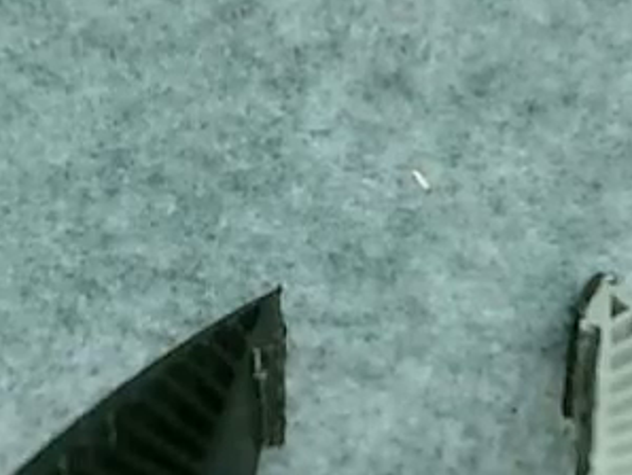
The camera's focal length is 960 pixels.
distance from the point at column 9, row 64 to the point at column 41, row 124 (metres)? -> 0.008
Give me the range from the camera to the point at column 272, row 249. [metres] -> 0.125
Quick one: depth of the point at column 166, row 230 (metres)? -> 0.125
